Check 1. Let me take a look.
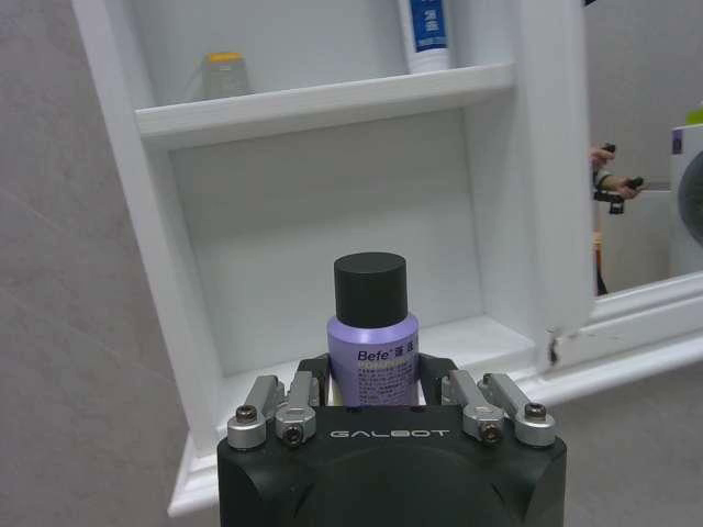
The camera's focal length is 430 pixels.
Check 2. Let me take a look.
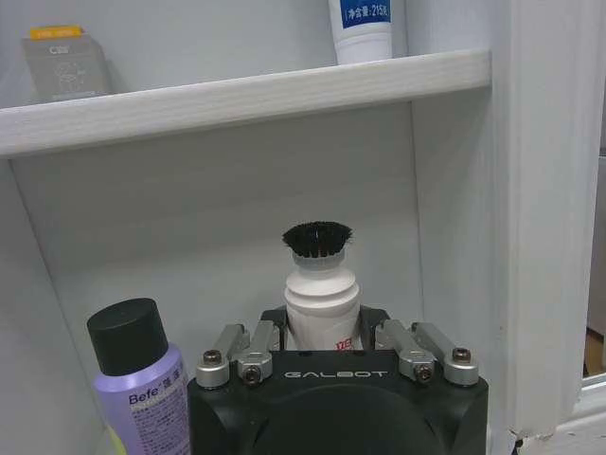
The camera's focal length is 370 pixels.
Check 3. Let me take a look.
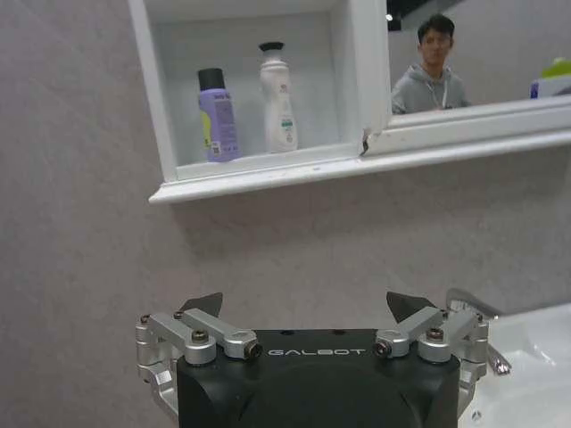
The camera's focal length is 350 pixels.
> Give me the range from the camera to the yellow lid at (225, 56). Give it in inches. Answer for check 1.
13.2in
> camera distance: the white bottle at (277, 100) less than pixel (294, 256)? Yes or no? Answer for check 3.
yes
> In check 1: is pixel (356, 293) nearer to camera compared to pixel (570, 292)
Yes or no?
yes
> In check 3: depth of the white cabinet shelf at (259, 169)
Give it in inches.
19.0in
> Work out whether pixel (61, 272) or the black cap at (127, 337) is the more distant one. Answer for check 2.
pixel (61, 272)
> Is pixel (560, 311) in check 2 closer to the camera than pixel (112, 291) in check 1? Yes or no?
yes
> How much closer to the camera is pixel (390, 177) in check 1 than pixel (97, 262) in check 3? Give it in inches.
6.4in
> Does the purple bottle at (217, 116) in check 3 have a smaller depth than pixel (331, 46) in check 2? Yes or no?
no
